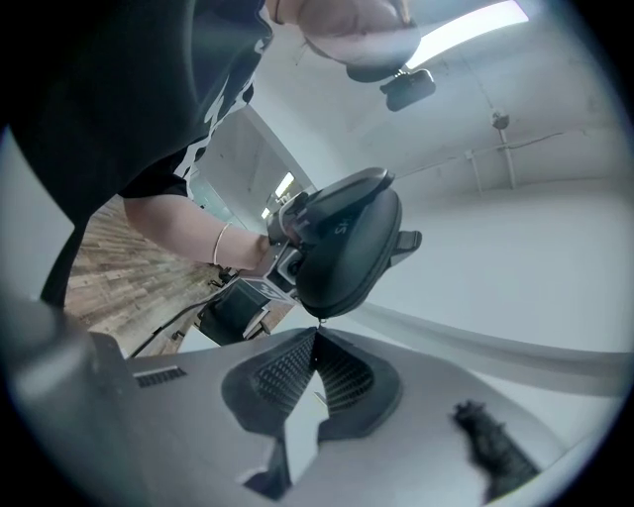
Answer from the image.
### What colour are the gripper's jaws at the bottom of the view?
Dark grey or black

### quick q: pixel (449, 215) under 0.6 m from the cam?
Nope

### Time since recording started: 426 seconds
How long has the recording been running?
The recording has been running for 426 seconds.

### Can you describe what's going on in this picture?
A person in a dark short-sleeved top leans over a pale surface, seen through a fisheye lens. A rounded dark object is held up just beyond the gripper's two textured jaws. Behind it are plain walls, a bright ceiling light and a wood-look floor.

